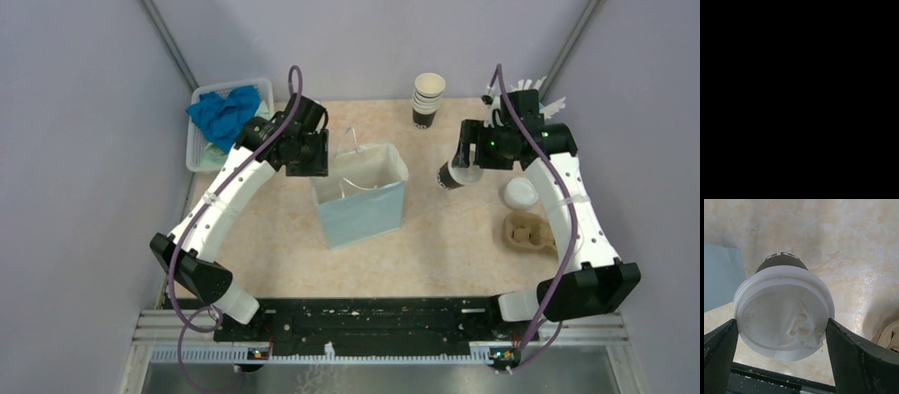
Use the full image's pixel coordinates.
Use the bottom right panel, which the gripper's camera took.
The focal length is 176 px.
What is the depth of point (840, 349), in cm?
11.0
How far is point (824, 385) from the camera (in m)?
0.43
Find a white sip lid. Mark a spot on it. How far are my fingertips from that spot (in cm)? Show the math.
Where the fingertips would meet: at (782, 322), depth ≈ 14.9 cm
White sip lid: at (783, 317), depth ≈ 13.8 cm
Ahead = object depth - fingertip depth = 13.8 - 14.9 = -1.1 cm
Right of the fingertips ≈ 0.1 cm
Down from the fingertips ≈ -0.5 cm
Total distance = √(ahead² + right² + down²) = √((-1.1)² + 0.1² + (-0.5)²) = 1.2 cm
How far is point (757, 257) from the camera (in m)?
0.40
